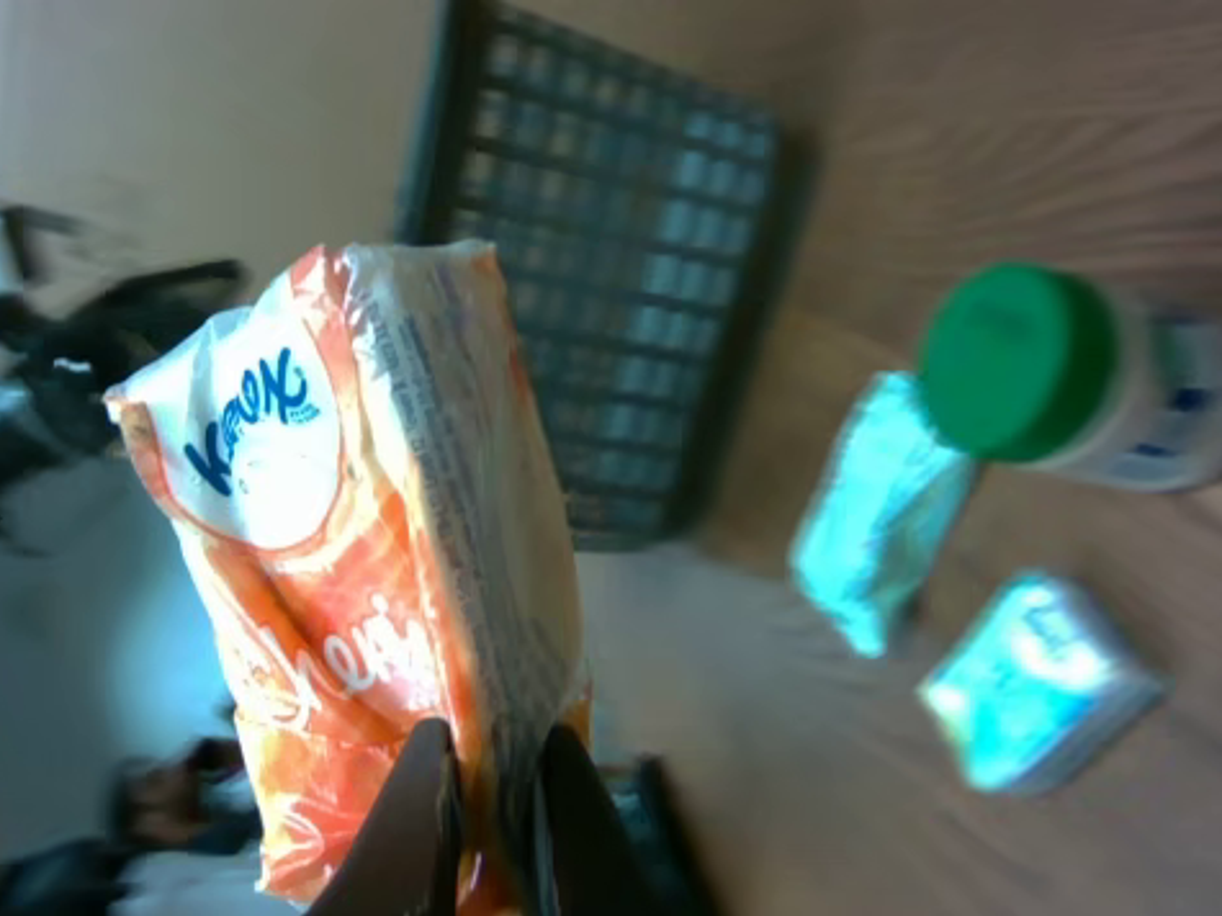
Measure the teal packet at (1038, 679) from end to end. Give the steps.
Actual size: about 7.8 cm
Opposite edges: (956, 754), (1105, 620)
Size in pixels = sqrt((1105 - 956)^2 + (754 - 620)^2) = 200 px
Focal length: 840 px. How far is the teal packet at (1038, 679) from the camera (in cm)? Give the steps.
Depth = focal length * actual size / size in pixels = 840 * 7.8 / 200 = 32.8 cm
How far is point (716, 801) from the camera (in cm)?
57.5
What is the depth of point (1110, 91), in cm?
35.2
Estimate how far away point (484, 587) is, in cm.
8.4
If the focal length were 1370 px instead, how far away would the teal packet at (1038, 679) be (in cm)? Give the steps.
Depth = focal length * actual size / size in pixels = 1370 * 7.8 / 200 = 53.4 cm
